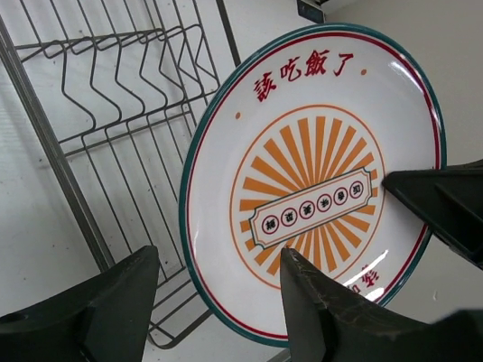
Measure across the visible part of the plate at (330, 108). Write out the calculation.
Actual span ~ 19.3 cm
Opposite edges: (276, 345), (344, 24)
Apparent span = sqrt((344 - 276)**2 + (345 - 24)**2) = 328 px
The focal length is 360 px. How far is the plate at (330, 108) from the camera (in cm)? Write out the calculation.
Distance from the camera = focal length * actual span / apparent span = 360 * 19.3 / 328 = 21.2 cm
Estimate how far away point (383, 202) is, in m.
0.256
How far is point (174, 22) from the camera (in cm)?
50.3
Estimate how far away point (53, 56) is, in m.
0.379
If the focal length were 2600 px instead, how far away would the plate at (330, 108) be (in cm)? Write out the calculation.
Distance from the camera = focal length * actual span / apparent span = 2600 * 19.3 / 328 = 153.0 cm
